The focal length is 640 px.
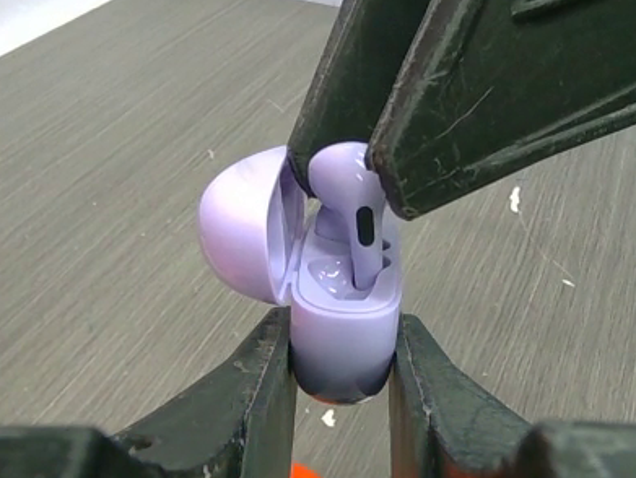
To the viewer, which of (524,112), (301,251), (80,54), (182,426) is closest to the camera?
(182,426)

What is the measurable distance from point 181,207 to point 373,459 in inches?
9.73

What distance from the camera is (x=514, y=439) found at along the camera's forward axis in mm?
73

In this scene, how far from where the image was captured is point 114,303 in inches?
16.06

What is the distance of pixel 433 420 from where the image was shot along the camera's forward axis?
0.082 meters

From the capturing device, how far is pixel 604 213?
1.509ft

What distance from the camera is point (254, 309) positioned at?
39.9 cm

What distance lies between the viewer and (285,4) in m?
0.776

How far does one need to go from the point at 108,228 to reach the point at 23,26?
1.277 feet

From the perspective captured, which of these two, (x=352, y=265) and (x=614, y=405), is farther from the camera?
(x=614, y=405)

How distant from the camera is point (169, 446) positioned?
0.071 meters

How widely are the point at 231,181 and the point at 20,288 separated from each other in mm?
352

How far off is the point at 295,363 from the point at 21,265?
0.372 m

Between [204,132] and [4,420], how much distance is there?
0.295 metres

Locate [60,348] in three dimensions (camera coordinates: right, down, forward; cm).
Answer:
(-15.1, 6.5, 38.0)

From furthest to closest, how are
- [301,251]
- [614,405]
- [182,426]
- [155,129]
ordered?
[155,129] → [614,405] → [301,251] → [182,426]

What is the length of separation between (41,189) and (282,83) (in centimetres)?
24.3

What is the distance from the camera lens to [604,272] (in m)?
0.414

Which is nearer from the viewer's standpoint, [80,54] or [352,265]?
[352,265]

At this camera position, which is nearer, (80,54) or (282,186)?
(282,186)

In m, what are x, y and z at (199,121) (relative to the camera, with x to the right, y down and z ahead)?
(-0.105, -0.105, 0.575)

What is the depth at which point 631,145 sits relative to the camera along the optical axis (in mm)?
528

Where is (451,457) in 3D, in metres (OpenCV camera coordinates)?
(0.013, 0.021, 0.061)
